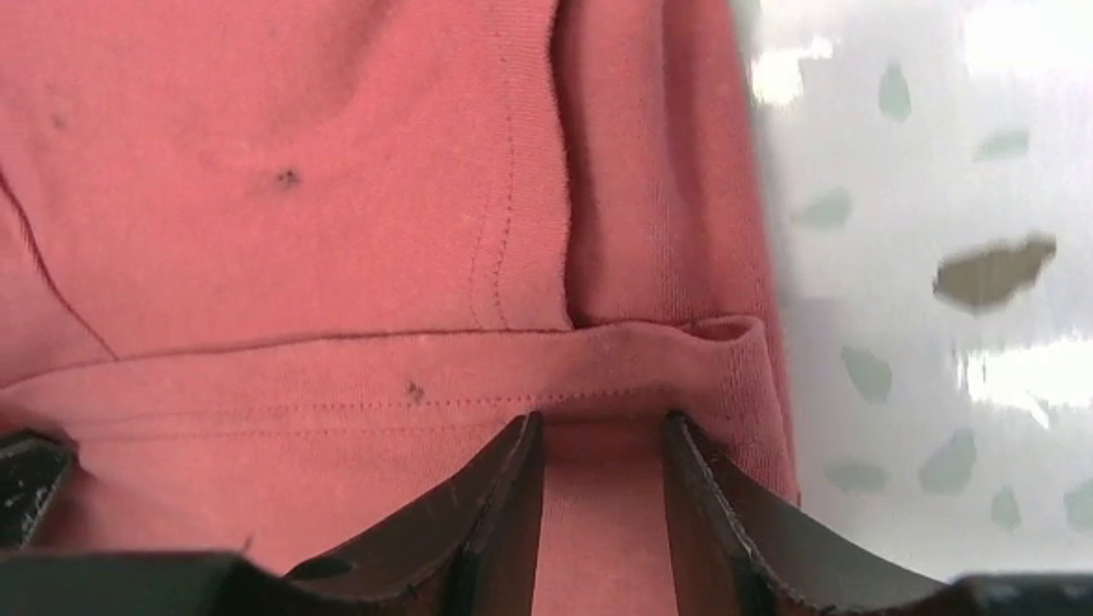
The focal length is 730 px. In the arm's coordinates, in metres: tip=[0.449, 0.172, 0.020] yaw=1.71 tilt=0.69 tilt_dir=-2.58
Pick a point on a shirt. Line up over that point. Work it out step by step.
Shirt: at (281, 112)
Spot straight below the gripper: (605, 431)
Error right in the image ≈ -0.073 m
Error up in the image ≈ 0.064 m
Image right, in the arm's axes = (cos(yaw), sin(yaw)) = (cos(1.71), sin(1.71)) = (-0.139, 0.990)
Image up, in the arm's axes = (-sin(yaw), cos(yaw)) = (-0.990, -0.139)
Move = error right × image right + error up × image up = -0.073 × (-0.139, 0.990) + 0.064 × (-0.990, -0.139) = (-0.053, -0.081) m
New position = tip + move = (0.449, 0.172) + (-0.053, -0.081) = (0.396, 0.091) m
Distance to move = √((-0.053)² + (-0.081)²) = 0.097 m
Already lined up (within 0.02 m)? 0.097 ≥ 0.02, so no
